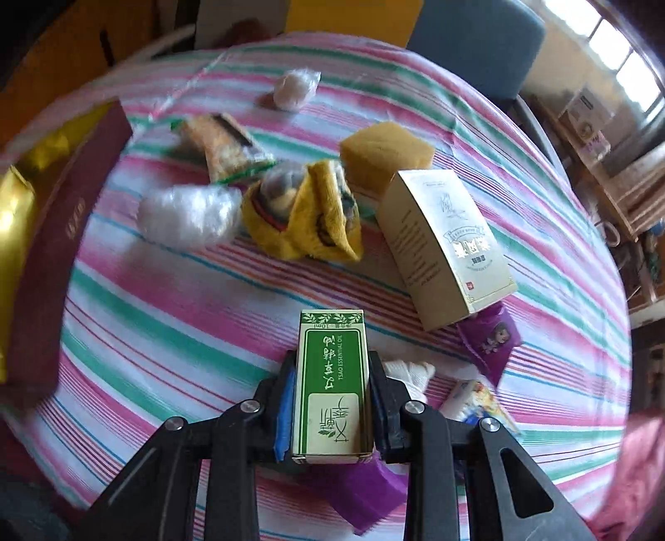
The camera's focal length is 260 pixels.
Seen from the camera, which is farther off, the point at [274, 426] or the snack packet at [221, 145]?
Answer:
snack packet at [221, 145]
Where along the depth axis is the striped tablecloth at [208, 300], counting from the camera? Use millimeters.
Answer:
156
I'm trying to tell which is farther from the camera, the cream carton at [449, 244] or the small green essential-oil carton at [332, 383].
Answer:
cream carton
Which of the point at [265, 93] and the white cloth at [408, 372] is at the front, depth-wise?
Answer:
white cloth at [408, 372]
How far is the point at [236, 214] from me, looking through this camera? Use millimeters.
Answer:
151
Find the distance between the point at [405, 246] and the camera. Use millimeters.
Answer:
168
